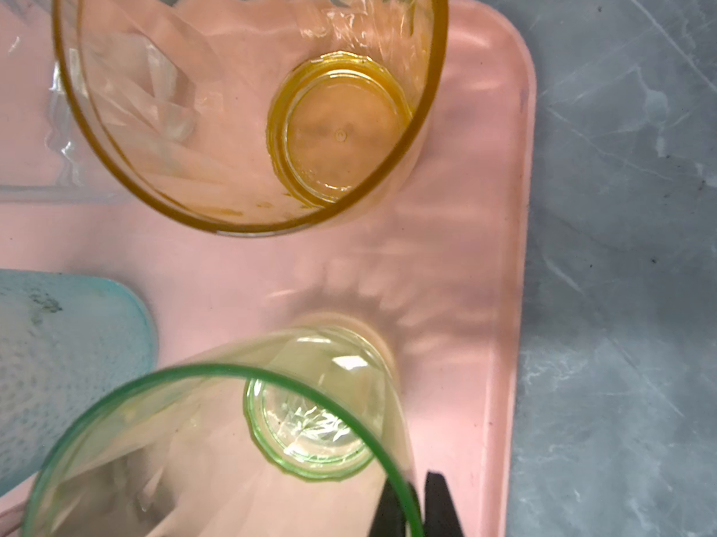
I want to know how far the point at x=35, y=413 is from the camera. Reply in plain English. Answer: The range from the camera to the point at x=35, y=413 is 13 cm.
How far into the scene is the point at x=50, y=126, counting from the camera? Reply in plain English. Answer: The point at x=50, y=126 is at a depth of 20 cm.
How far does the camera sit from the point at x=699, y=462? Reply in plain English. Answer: By my estimate, the point at x=699, y=462 is 15 cm from the camera.
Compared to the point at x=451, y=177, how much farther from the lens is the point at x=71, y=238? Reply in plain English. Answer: The depth of the point at x=71, y=238 exceeds that of the point at x=451, y=177 by 4 cm.
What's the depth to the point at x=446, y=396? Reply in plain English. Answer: The camera is separated from the point at x=446, y=396 by 17 cm.
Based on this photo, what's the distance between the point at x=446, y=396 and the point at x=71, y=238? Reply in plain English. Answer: Straight-line distance, the point at x=446, y=396 to the point at x=71, y=238: 19 cm.
